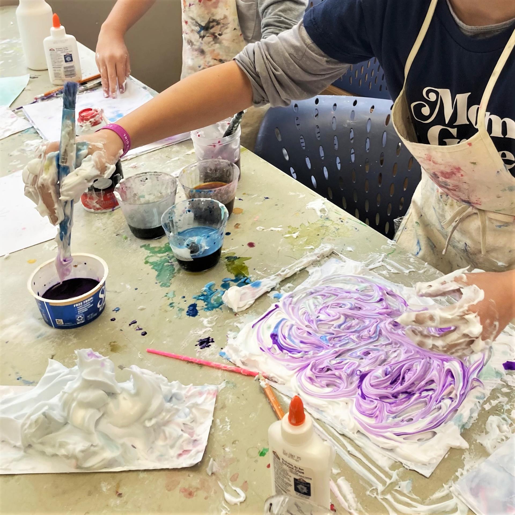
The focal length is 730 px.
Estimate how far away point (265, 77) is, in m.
1.013
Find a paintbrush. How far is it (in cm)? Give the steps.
Location: (62, 173)
Edges: (62, 281), (69, 82)
Size in the image = sqrt((69 - 62)^2 + (281 - 82)^2) = 199 px
Real size: about 24.3 cm
Depth = focal length * real size / size in the image = 730 * 24.3 / 199 = 89.1 cm
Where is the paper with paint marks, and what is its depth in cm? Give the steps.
Location: (96, 99)
Edges: (23, 110), (188, 133)
Size in the image = sqrt((188 - 23)^2 + (133 - 110)^2) = 167 px
Real size: about 32.3 cm
Depth = focal length * real size / size in the image = 730 * 32.3 / 167 = 141.2 cm
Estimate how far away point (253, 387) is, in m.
0.852
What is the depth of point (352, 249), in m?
1.039
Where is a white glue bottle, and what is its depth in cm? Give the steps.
Location: (300, 457)
Edges: (292, 398), (310, 501)
Size in the image = sqrt((310 - 292)^2 + (501 - 398)^2) = 105 px
Real size: about 9.5 cm
Depth = focal length * real size / size in the image = 730 * 9.5 / 105 = 66.0 cm
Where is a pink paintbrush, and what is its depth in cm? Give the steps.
Location: (205, 363)
Edges: (147, 349), (257, 374)
Size in the image = sqrt((257 - 147)^2 + (374 - 349)^2) = 113 px
Real size: about 13.4 cm
Depth = focal length * real size / size in the image = 730 * 13.4 / 113 = 86.6 cm
